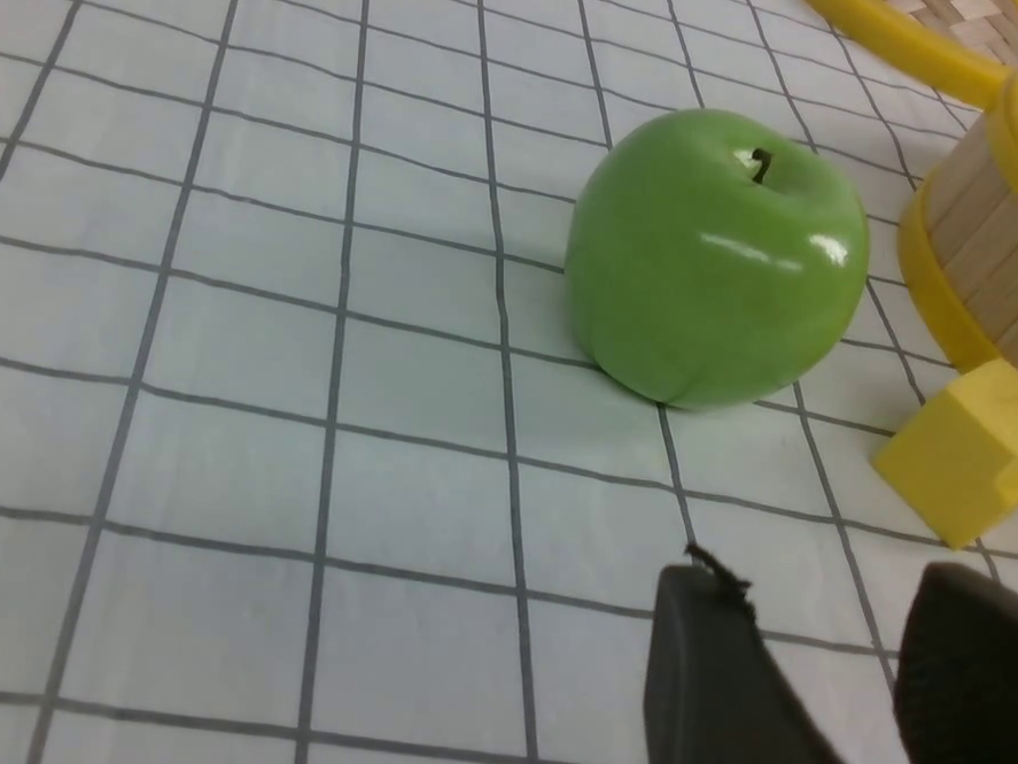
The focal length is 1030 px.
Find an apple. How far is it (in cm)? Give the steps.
Position in the image: (720, 241)
Edges: (580, 195), (841, 334)
Span in the image = sqrt((841 - 580)^2 + (334 - 195)^2) = 296 px
True span: about 7.7 cm
Distance from the camera = focal length * true span / span in the image = 1030 * 7.7 / 296 = 26.8 cm
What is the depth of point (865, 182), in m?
0.430
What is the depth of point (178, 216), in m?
0.291
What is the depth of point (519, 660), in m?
0.227
